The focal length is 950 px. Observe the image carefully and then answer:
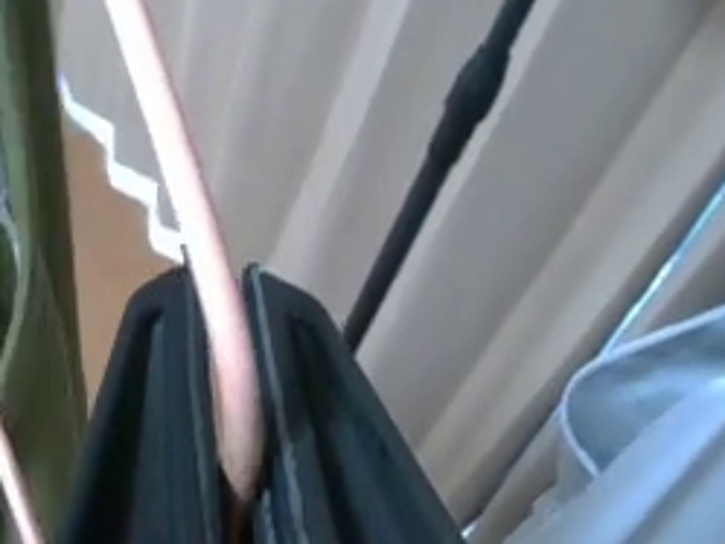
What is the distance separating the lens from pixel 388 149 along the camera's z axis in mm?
1152

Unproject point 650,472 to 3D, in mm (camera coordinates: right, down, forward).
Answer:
(132, 96, 480)

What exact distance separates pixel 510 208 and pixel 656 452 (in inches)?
21.74

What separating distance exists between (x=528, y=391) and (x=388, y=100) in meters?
0.36

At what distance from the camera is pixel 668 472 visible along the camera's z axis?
47.6 centimetres

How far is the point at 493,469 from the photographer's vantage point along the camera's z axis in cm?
120.5

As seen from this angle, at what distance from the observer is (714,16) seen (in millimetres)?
809

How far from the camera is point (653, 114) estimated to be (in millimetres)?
877

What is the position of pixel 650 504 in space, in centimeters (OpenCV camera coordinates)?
(13.5, 11.3, 48.8)

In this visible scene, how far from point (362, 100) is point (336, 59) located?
0.308ft

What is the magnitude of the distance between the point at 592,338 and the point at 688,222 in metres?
0.16

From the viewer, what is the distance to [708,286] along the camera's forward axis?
91.7cm

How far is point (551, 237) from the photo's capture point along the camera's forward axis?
0.99 meters

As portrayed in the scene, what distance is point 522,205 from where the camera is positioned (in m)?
1.00

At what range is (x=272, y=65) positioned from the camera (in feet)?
3.94

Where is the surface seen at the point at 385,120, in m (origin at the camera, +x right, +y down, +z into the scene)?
(0.021, -0.170, 1.128)
